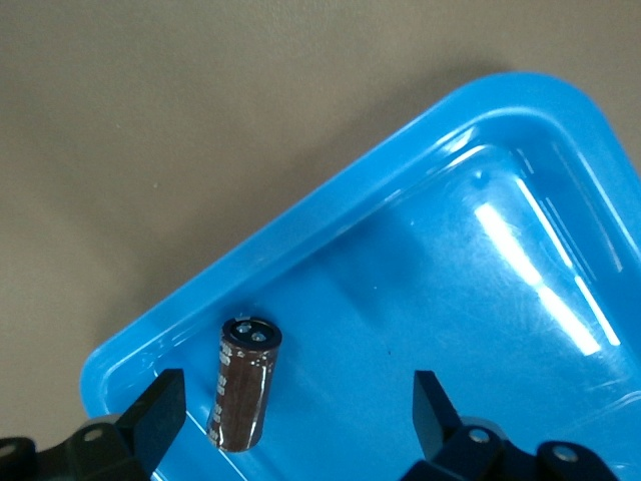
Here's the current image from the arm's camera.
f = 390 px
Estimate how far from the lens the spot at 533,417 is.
Roughly 19.2cm.
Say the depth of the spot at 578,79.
Around 15.2cm.
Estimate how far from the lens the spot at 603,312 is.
Close to 17.2cm.
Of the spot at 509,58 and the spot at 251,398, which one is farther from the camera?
That's the spot at 251,398.
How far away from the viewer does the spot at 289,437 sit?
21.7cm.
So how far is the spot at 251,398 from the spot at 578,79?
It's about 19.6cm.
